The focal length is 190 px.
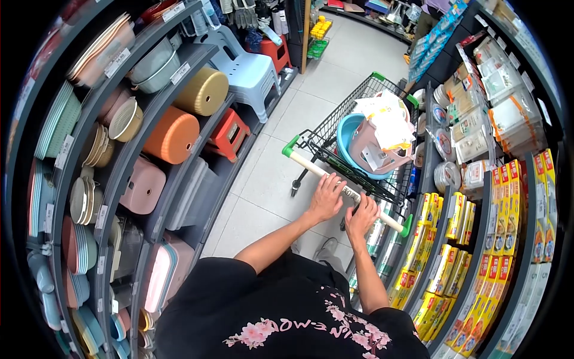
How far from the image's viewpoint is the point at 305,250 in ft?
4.409

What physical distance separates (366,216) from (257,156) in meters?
1.184

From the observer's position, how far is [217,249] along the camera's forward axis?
1388mm

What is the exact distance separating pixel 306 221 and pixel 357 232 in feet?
0.560

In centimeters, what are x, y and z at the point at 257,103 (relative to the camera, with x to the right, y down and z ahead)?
(-24.4, -57.3, 124.0)

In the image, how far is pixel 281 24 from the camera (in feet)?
3.443

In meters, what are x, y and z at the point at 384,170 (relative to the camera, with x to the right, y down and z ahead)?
(0.439, -0.057, 0.784)

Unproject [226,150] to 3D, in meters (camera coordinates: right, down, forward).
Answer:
(-0.456, -0.228, 1.244)

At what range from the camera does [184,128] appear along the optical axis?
2.419 feet

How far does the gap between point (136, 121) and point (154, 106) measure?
3.93 inches

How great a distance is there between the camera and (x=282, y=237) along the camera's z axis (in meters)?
0.457

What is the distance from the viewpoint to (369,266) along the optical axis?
462 millimetres

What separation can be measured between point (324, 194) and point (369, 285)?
0.303 meters

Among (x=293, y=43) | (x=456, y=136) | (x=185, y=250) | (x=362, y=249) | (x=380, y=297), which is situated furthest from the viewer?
(x=293, y=43)

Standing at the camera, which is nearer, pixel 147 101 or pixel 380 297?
pixel 380 297

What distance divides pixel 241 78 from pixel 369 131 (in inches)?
36.70

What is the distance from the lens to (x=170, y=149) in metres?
0.701

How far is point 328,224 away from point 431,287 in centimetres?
95.3

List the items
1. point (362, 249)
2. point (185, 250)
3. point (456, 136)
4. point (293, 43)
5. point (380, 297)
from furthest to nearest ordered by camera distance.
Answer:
point (293, 43) > point (185, 250) > point (456, 136) > point (362, 249) > point (380, 297)

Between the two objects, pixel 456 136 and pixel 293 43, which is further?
pixel 293 43

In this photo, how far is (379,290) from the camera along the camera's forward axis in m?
0.393

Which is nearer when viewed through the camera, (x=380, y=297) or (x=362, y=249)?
(x=380, y=297)

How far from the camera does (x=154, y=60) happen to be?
1.378ft
